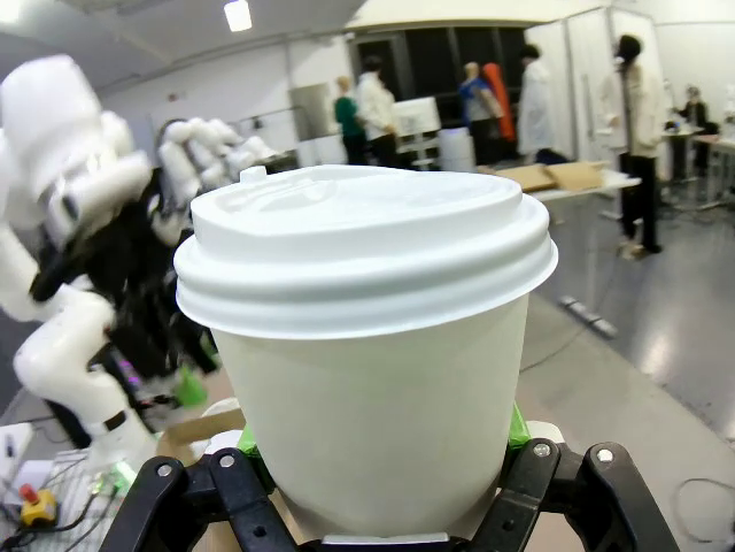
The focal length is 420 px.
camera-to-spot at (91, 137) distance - 0.28 m
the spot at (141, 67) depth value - 4.49 m
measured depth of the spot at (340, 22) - 5.13 m
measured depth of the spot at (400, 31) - 5.57 m
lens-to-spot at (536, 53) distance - 3.08 m
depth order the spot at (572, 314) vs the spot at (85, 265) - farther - The spot at (572, 314)
